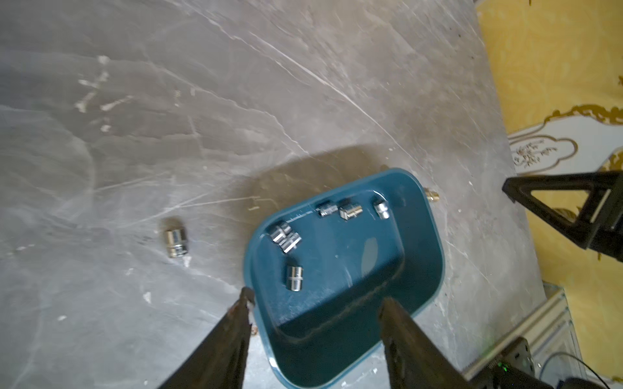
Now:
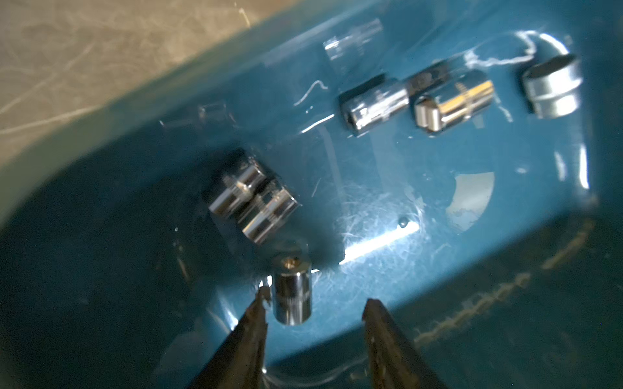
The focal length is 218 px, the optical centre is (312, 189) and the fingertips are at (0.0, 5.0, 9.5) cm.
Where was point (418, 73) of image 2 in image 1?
[340, 200]
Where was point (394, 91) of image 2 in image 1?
[333, 205]
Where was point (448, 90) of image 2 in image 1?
[349, 207]
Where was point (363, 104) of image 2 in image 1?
[323, 208]
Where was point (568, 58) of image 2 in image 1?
[383, 200]
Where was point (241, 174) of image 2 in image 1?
[282, 227]
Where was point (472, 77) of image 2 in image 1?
[355, 203]
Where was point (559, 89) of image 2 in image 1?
[382, 209]
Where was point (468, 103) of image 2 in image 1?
[354, 211]
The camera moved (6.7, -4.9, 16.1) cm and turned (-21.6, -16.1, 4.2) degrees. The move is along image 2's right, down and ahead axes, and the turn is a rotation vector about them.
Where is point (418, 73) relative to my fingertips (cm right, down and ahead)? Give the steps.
Same point in image 1: (340, 200)
Lens distortion: small, but non-square pixels can throw off triangulation
Depth by eye ≈ 10.3 cm
Right of the camera ≈ 5.0 cm
Down from the camera ≈ -5.1 cm
From the fingertips = (right, down, depth) − fingertips = (5.0, -5.1, 10.3) − (0.0, 5.0, 9.5) = (5.0, -10.1, 0.8) cm
Would the fingertips close on that exact spot? no
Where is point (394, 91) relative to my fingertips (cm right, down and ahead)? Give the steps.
Same point in image 1: (333, 205)
Lens distortion: small, but non-square pixels can throw off triangulation
Depth by eye ≈ 9.2 cm
Right of the camera ≈ 3.5 cm
Down from the camera ≈ -3.9 cm
From the fingertips = (right, down, depth) − fingertips = (3.5, -3.9, 9.2) − (0.0, 5.0, 9.5) = (3.5, -8.9, -0.3) cm
Would the fingertips close on that exact spot? no
